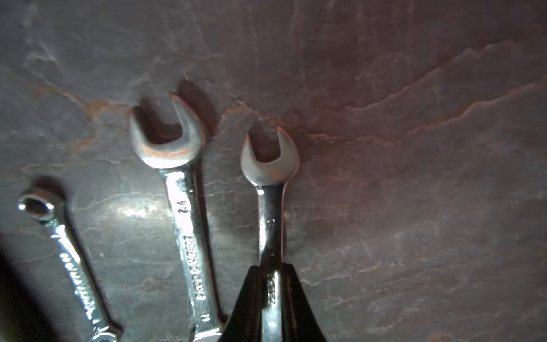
(1) how far is the small steel open-end wrench located at x=271, y=207 in front of gripper along the direction its pointing
Solution: 0.9 centimeters
(2) Gripper pointing at the small steel open-end wrench located at x=271, y=207 with under 2 centimeters of offset from its axis?
Solution: No
